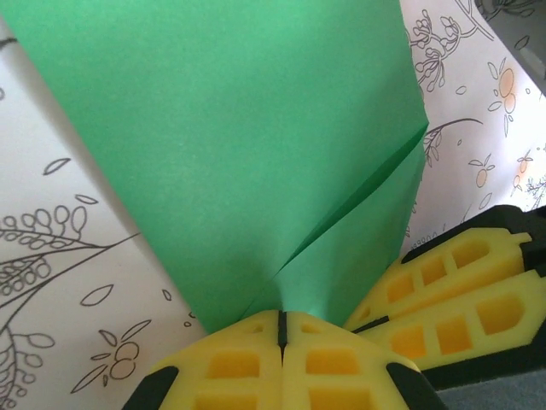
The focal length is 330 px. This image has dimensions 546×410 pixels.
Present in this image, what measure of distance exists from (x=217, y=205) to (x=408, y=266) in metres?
0.07

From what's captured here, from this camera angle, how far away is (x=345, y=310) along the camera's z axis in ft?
0.36

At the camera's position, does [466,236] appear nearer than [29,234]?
No

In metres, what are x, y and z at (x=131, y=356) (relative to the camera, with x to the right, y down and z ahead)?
(-0.033, 0.034, 0.075)

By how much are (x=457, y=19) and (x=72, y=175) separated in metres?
0.13

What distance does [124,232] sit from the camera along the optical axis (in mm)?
70

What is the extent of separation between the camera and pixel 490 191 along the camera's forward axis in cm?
15.1

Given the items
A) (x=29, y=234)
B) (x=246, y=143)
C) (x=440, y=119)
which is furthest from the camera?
(x=440, y=119)

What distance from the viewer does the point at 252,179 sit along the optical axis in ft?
0.28

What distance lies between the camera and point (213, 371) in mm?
68

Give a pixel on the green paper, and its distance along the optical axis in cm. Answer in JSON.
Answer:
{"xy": [256, 128], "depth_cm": 8.2}

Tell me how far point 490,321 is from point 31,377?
100 mm

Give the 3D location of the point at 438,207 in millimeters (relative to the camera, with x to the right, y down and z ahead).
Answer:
(64, 1, 131)

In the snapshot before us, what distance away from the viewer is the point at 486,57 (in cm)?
13.2

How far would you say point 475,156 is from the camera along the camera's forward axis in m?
0.14

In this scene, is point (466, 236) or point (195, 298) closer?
point (195, 298)

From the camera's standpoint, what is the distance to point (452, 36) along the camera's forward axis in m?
0.12

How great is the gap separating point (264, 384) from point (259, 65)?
0.223 ft
